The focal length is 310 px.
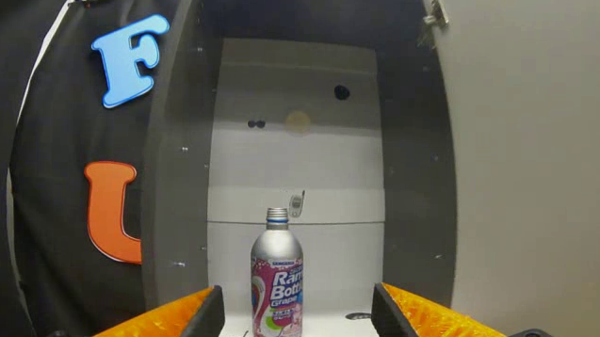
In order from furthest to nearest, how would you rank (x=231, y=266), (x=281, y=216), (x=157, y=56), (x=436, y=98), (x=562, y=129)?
(x=157, y=56) > (x=231, y=266) > (x=436, y=98) > (x=281, y=216) > (x=562, y=129)

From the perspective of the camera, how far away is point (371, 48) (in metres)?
0.640

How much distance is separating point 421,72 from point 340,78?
23.4 cm

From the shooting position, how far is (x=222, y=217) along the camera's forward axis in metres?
0.530

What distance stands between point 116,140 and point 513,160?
0.841 meters

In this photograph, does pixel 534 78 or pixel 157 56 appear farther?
pixel 157 56

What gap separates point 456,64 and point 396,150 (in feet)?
0.789

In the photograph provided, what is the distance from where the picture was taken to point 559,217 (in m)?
0.178

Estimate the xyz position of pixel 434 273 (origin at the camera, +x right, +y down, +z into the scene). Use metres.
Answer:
(0.184, 0.167, 0.364)

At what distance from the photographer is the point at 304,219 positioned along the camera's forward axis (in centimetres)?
55.5

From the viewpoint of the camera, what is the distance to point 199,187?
1.515 feet

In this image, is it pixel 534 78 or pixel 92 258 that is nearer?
pixel 534 78

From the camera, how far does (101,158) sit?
674 millimetres

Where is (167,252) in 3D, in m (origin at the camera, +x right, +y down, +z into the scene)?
(-0.148, 0.107, 0.301)

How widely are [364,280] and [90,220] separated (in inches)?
26.24

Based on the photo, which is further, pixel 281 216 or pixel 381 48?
pixel 381 48

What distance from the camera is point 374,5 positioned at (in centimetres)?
44.0

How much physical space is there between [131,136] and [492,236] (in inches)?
31.98

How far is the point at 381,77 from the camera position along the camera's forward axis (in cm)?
61.3

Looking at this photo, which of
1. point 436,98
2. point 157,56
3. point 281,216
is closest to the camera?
point 281,216

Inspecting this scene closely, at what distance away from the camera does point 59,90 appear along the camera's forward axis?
0.666 metres

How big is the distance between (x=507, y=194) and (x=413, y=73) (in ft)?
0.972

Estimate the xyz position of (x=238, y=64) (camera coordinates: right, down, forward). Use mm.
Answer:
(-132, -250, 597)
